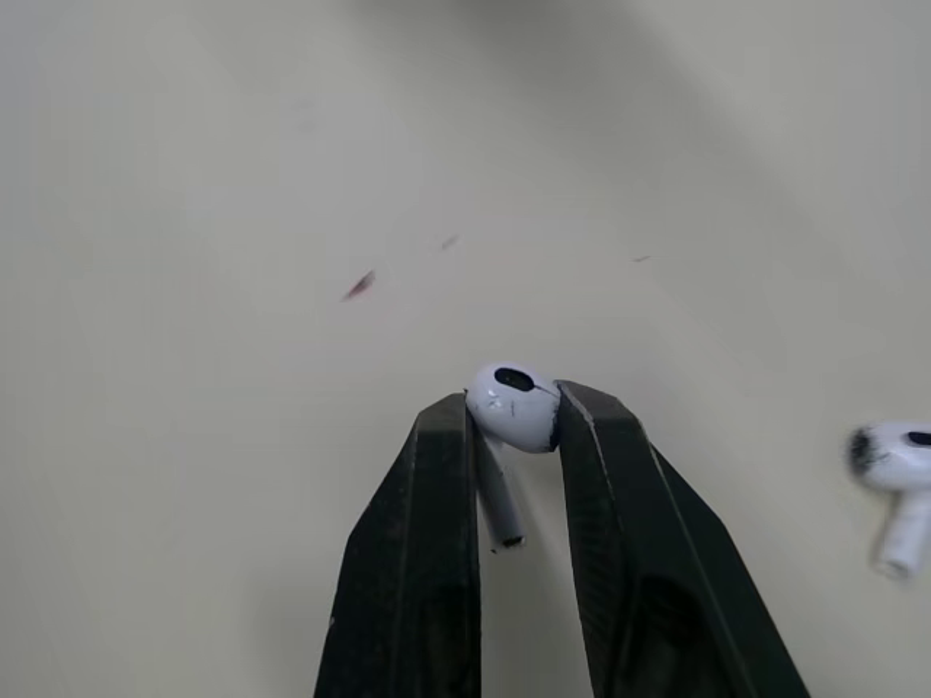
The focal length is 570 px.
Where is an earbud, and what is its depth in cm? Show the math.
Pixel: (890, 451)
Opposite edges: (890, 422), (890, 576)
Apparent size = 576 - 422 = 154 px
Physical size ≈ 3.1 cm
Distance = focal length * physical size / apparent size = 570 * 3.1 / 154 = 11.5 cm
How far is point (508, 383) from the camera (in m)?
0.096
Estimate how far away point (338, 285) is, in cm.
13.3
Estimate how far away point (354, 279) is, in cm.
13.4
